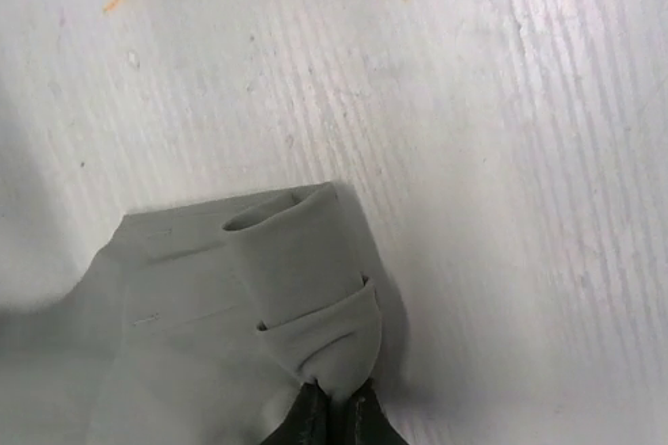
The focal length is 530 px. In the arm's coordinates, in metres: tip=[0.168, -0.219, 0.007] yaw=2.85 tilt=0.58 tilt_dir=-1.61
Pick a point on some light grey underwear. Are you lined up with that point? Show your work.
Light grey underwear: at (273, 314)
Where the gripper would land: (348, 383)
Offset right in the picture ≈ -0.016 m
Offset up in the picture ≈ 0.023 m
Picture right, in the arm's axes = (cos(yaw), sin(yaw)) = (cos(2.85), sin(2.85)) = (-0.958, 0.287)
Picture up, in the arm's axes = (-sin(yaw), cos(yaw)) = (-0.287, -0.958)
Move = offset right × picture right + offset up × picture up = -0.016 × (-0.958, 0.287) + 0.023 × (-0.287, -0.958) = (0.009, -0.027) m
Target = tip + move = (0.168, -0.219) + (0.009, -0.027) = (0.177, -0.246) m
Length of the move = √(0.009² + (-0.027)²) = 0.028 m
Lined up (within 0.02 m)? 0.028 ≥ 0.02, so no
